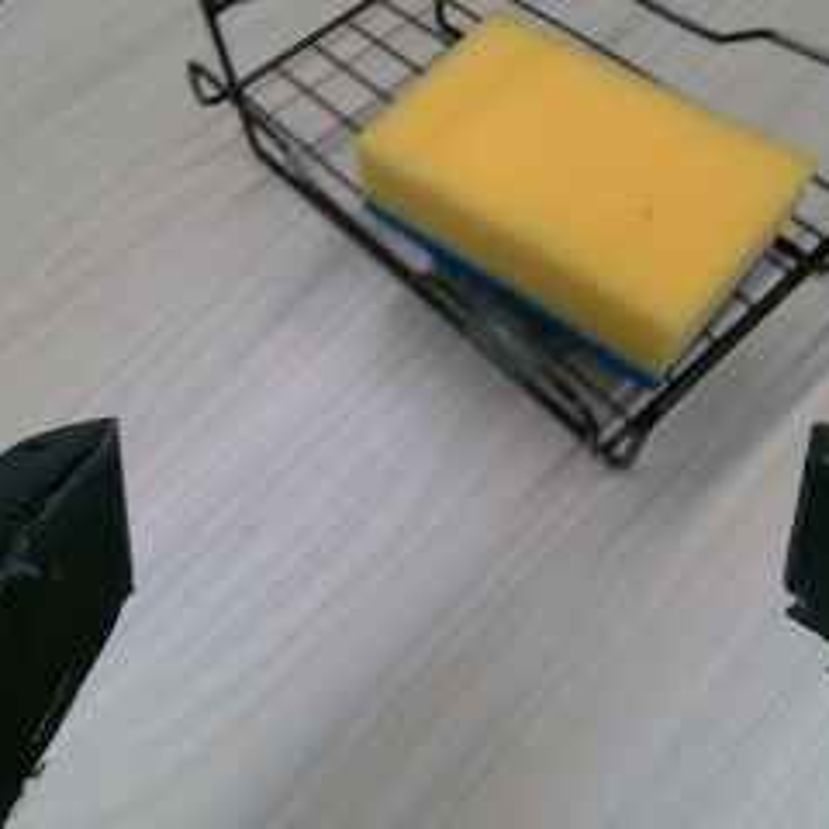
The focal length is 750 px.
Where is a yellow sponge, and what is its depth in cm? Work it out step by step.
Pixel: (564, 177)
Edge pixels: (507, 287), (634, 77)
Size in pixels = √((634 − 507)² + (287 − 77)²) = 245 px
Actual size ≈ 7.6 cm
Distance from the camera = focal length × actual size ÷ size in pixels = 750 × 7.6 ÷ 245 = 23.3 cm
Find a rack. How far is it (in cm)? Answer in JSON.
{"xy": [305, 98], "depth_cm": 32.2}
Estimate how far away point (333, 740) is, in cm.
21.1
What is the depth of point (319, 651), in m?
0.221
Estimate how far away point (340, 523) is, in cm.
23.7
